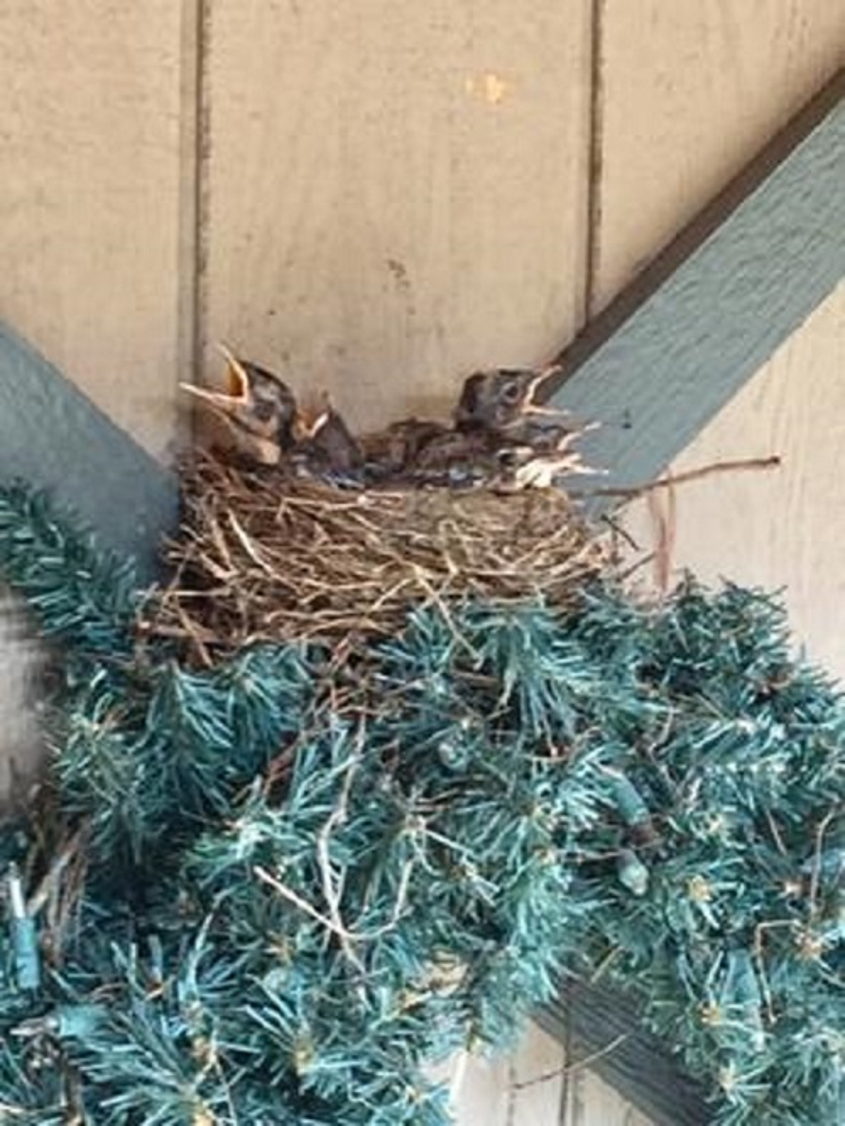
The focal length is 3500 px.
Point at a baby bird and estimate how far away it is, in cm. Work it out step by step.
Position in the image: (252, 409)
Edges: (220, 345), (286, 452)
Apparent span = sqrt((286 - 220)**2 + (452 - 345)**2) = 126 px
Real span ~ 5.2 cm
Depth = focal length * real span / apparent span = 3500 * 5.2 / 126 = 144.4 cm
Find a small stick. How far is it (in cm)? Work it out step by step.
Position in the image: (680, 477)
Edges: (572, 496), (779, 459)
Apparent span = sqrt((779 - 572)**2 + (496 - 459)**2) = 210 px
Real span ~ 9.6 cm
Depth = focal length * real span / apparent span = 3500 * 9.6 / 210 = 160.0 cm
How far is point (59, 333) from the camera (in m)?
1.518
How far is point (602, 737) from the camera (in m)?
1.404
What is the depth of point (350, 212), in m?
1.561
